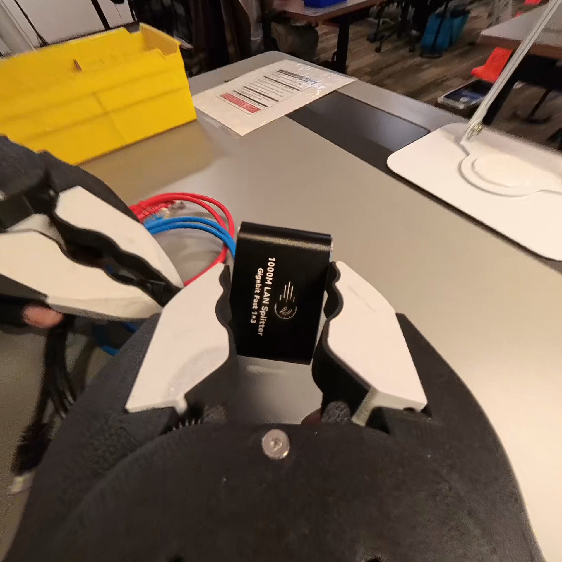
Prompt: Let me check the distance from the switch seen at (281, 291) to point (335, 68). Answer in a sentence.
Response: A string stretched from the switch seen at (281, 291) to point (335, 68) would measure 275.5 centimetres.

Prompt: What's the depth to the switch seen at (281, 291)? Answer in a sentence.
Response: The estimated depth of the switch seen at (281, 291) from the camera is 12.6 centimetres.

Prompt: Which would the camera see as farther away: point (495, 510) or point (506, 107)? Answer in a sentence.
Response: Of point (495, 510) and point (506, 107), the camera is farther from point (506, 107).

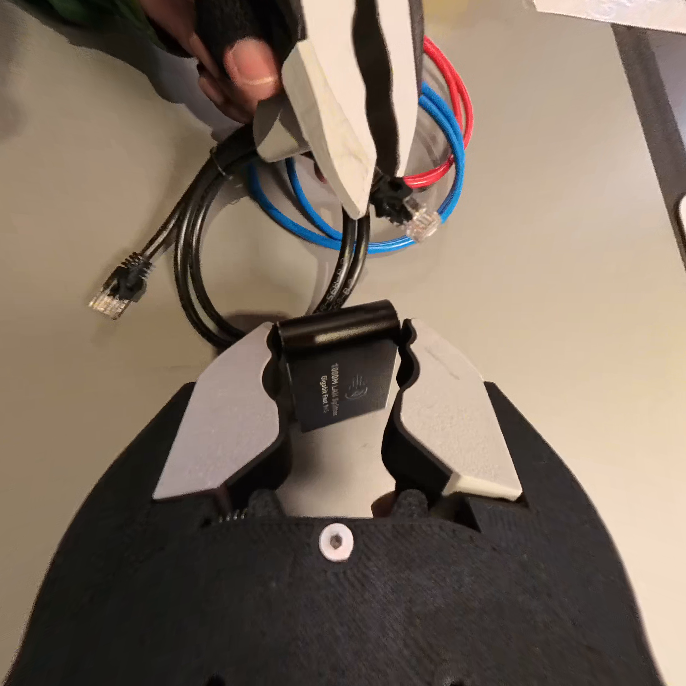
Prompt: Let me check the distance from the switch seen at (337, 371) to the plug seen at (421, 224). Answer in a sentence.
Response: A string stretched from the switch seen at (337, 371) to the plug seen at (421, 224) would measure 7.0 centimetres.

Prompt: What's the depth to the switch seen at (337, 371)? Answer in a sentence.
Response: The estimated depth of the switch seen at (337, 371) from the camera is 13.0 centimetres.

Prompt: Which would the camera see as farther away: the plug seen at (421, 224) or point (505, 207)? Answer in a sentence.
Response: Of the plug seen at (421, 224) and point (505, 207), the camera is farther from point (505, 207).

